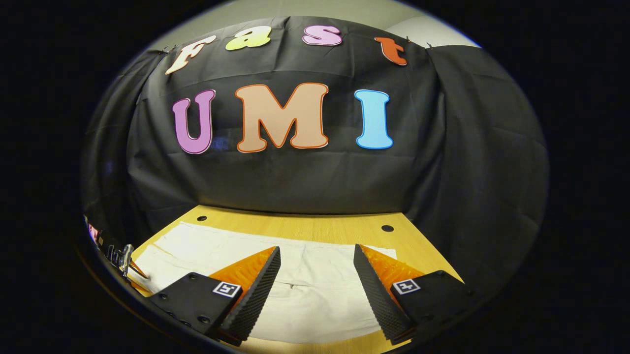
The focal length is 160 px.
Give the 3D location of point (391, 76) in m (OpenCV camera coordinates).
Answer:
(0.329, -0.513, 0.480)

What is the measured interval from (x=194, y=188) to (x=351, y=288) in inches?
28.70

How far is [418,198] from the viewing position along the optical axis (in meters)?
0.649

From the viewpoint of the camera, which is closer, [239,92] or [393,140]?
[239,92]

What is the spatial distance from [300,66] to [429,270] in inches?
34.46

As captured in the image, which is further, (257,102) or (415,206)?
(415,206)

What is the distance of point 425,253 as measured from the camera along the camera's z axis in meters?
0.364

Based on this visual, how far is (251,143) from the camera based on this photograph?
1.661ft

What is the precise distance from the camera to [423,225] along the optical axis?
2.221ft

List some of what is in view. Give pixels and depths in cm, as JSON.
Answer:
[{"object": "trousers", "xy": [305, 285], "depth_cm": 28.7}]

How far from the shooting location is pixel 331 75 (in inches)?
18.00

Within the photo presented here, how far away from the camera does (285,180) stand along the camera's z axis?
560 millimetres

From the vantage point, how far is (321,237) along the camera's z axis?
0.484 m

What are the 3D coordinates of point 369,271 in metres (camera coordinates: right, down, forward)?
(0.042, 0.079, 0.097)

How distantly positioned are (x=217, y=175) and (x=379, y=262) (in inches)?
24.72

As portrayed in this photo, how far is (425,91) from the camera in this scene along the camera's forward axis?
1.646ft

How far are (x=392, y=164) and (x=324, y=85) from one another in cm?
43.5

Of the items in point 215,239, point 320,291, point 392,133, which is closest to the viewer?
point 320,291
